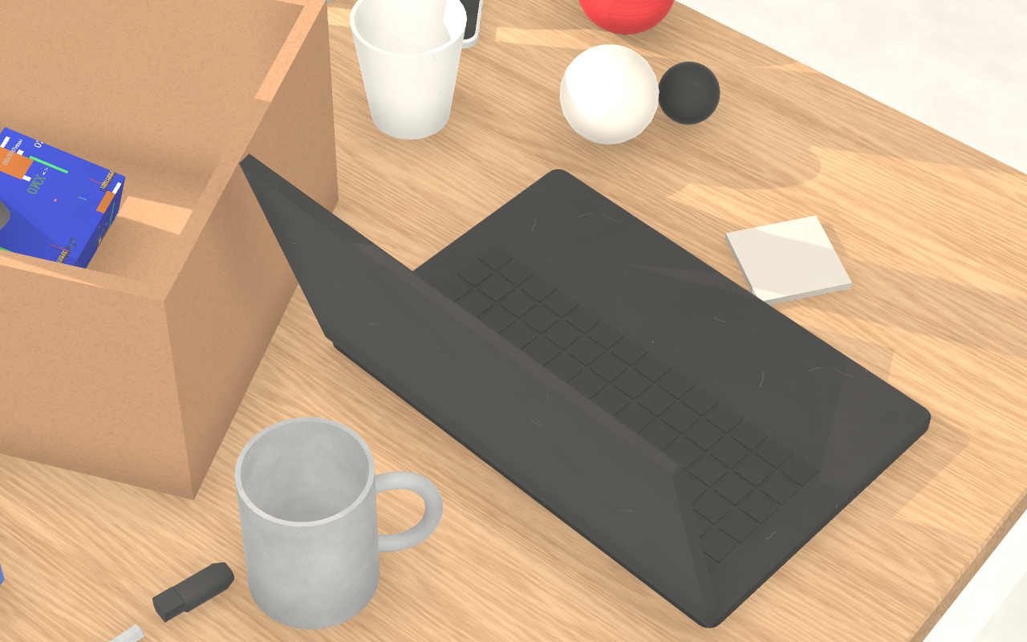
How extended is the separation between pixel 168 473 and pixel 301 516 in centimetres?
8.2

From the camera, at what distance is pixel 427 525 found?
1196 millimetres

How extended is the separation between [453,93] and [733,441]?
362mm

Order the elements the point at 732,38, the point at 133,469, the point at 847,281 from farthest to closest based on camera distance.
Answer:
the point at 732,38
the point at 847,281
the point at 133,469

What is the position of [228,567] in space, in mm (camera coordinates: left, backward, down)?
(160, -1210, 138)

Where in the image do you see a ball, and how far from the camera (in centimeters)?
(609, 94), 141.8 centimeters

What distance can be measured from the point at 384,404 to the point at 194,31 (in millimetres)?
260

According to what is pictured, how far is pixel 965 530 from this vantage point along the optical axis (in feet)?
4.106

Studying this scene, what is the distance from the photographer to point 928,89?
9.341ft

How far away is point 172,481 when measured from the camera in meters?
1.249

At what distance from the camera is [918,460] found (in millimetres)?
1286

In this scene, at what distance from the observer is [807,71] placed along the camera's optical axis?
1.521 meters

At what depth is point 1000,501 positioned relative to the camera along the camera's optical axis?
49.84 inches

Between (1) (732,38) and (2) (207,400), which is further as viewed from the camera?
(1) (732,38)

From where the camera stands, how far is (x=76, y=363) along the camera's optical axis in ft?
3.910

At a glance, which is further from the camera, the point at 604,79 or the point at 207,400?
the point at 604,79

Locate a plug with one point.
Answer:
(193, 591)

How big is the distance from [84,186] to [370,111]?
21.5cm

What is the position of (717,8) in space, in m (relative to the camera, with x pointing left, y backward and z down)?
(-0.279, -2.952, -0.428)
